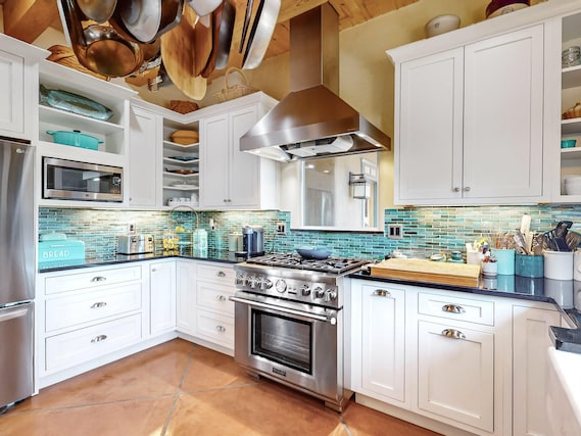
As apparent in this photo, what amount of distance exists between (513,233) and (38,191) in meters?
3.31

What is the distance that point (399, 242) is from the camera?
249cm

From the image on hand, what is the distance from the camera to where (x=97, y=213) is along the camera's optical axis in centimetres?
303

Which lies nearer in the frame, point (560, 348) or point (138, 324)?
point (560, 348)

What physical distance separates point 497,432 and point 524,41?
2.17 metres

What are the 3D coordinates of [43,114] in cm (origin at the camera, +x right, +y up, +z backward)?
(-202, 84, -250)

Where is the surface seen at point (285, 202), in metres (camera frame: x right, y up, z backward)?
(-0.05, 0.15, -3.09)

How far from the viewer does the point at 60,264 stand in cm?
234

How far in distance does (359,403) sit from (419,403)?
0.44 metres

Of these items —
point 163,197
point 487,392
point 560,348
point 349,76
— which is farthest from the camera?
point 163,197

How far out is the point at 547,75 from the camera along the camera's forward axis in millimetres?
1771

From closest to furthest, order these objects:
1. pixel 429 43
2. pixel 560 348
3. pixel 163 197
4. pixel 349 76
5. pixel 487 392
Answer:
pixel 560 348 → pixel 487 392 → pixel 429 43 → pixel 349 76 → pixel 163 197

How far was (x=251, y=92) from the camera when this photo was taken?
3.20 meters

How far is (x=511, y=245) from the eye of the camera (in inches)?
79.1

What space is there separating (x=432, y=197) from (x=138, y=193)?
8.70 ft

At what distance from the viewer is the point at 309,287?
207 cm

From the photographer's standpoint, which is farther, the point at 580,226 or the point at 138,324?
the point at 138,324

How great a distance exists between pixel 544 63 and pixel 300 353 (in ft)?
7.58

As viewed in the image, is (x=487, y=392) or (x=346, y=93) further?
(x=346, y=93)

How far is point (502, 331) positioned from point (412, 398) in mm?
670

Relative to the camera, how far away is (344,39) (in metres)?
2.80

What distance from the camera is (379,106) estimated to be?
8.61ft

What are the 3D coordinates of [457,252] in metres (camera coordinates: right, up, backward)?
(1.20, -0.25, -2.24)
